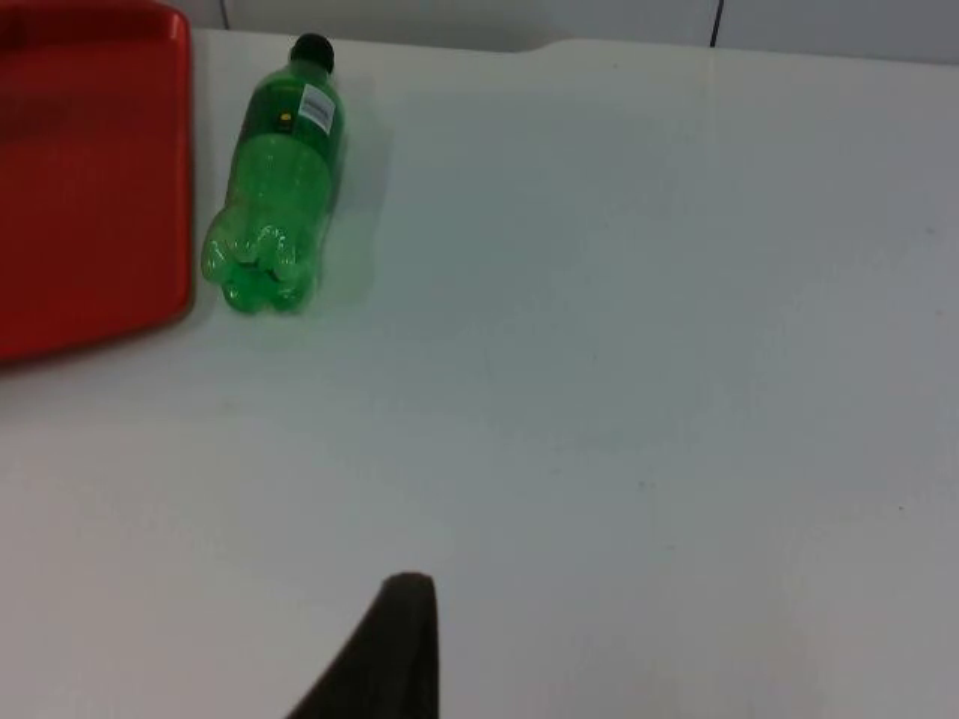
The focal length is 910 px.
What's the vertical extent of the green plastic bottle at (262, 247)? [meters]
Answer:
~0.059 m
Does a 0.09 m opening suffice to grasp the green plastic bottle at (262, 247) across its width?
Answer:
yes
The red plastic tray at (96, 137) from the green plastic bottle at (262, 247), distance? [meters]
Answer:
~0.224 m
